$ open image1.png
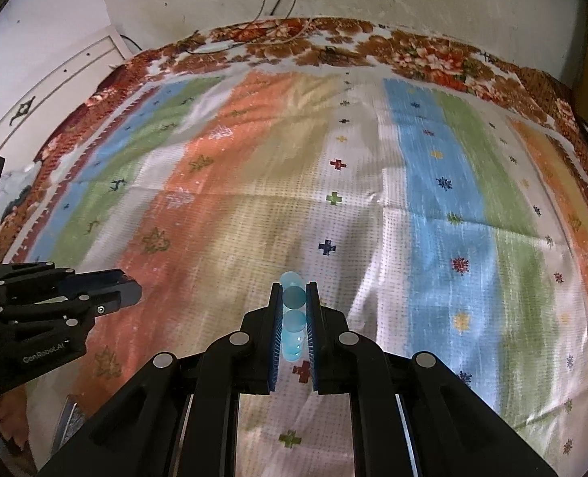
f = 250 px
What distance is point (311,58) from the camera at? 0.536 metres
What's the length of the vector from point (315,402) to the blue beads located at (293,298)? 0.104 metres
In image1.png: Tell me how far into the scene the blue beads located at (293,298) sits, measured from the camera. 0.124 metres
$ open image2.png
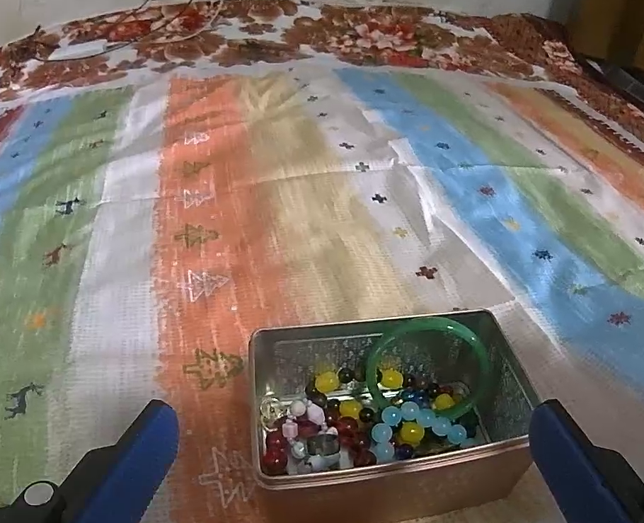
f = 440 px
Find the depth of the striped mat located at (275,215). 0.425 metres
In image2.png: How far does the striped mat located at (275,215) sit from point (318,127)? 0.220 metres
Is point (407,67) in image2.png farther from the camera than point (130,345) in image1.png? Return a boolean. true
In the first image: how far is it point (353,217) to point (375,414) 0.217 metres
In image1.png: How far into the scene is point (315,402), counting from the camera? 0.160 metres
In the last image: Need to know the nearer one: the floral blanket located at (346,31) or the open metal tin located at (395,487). the open metal tin
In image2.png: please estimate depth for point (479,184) 0.507 metres
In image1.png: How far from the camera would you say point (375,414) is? 0.048 metres
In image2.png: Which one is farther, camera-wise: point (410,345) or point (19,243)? point (19,243)
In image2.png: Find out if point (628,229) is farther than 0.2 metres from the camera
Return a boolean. true
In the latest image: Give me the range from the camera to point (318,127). 0.589 metres
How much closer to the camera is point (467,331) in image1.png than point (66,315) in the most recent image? 0.125 metres
